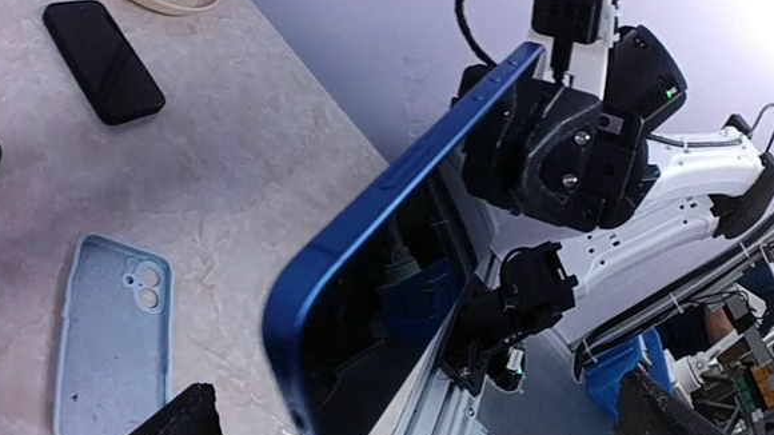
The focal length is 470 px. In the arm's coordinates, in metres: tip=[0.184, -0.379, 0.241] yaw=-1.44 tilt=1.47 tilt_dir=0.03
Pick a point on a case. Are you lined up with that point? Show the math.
Case: pixel (112, 378)
Where the gripper would land, going straight down: below the picture
Gap right in the picture: about -0.033 m
Gap up in the picture: about 0.076 m
Picture right, in the arm's axes = (cos(yaw), sin(yaw)) = (cos(-1.44), sin(-1.44)) = (0.130, -0.991)
Picture up, in the arm's axes = (-sin(yaw), cos(yaw)) = (0.991, 0.130)
Move = gap right * picture right + gap up * picture up = -0.033 * (0.130, -0.991) + 0.076 * (0.991, 0.130) = (0.071, 0.043) m
New position = tip + move = (0.184, -0.379) + (0.071, 0.043) = (0.255, -0.336) m
Length of the move = sqrt(0.071^2 + 0.043^2) = 0.083 m
Lined up (within 0.02 m)? 0.083 >= 0.02, so no
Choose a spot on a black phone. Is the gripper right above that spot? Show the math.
Black phone: pixel (115, 80)
Where the gripper would land, going straight down: below the picture
Gap right in the picture: about -0.163 m
Gap up in the picture: about 0.301 m
Picture right, in the arm's axes = (cos(yaw), sin(yaw)) = (cos(-1.44), sin(-1.44)) = (0.130, -0.991)
Picture up, in the arm's axes = (-sin(yaw), cos(yaw)) = (0.991, 0.130)
Move = gap right * picture right + gap up * picture up = -0.163 * (0.130, -0.991) + 0.301 * (0.991, 0.130) = (0.277, 0.201) m
New position = tip + move = (0.184, -0.379) + (0.277, 0.201) = (0.461, -0.178) m
Length of the move = sqrt(0.277^2 + 0.201^2) = 0.342 m
Lined up (within 0.02 m)? 0.342 >= 0.02, so no
